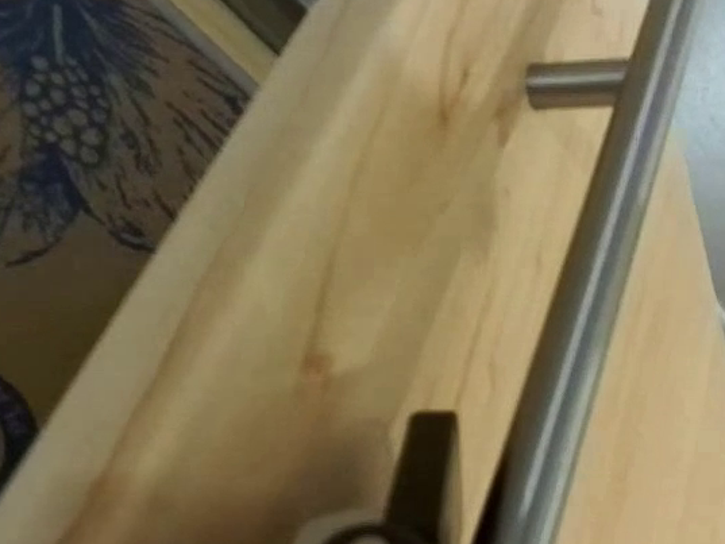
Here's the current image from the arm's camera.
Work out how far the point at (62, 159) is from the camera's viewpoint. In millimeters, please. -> 312 mm
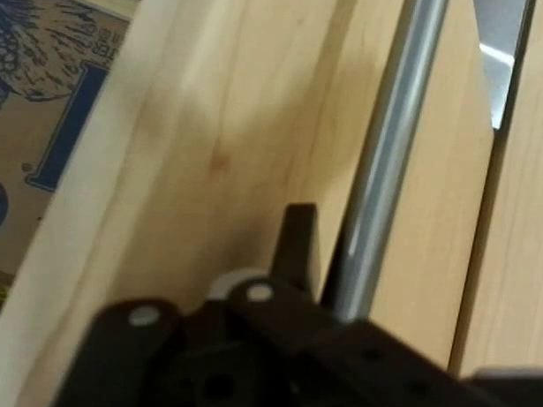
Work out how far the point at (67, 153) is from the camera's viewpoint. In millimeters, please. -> 447 mm
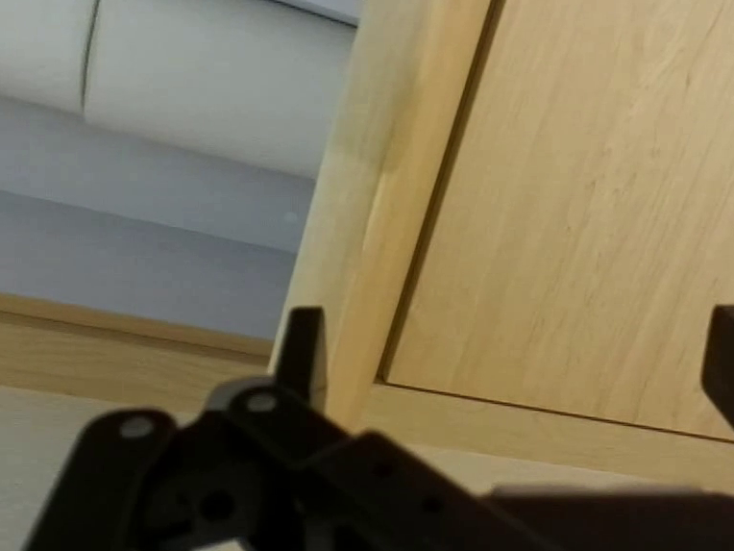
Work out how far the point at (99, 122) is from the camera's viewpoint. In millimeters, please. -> 652 mm
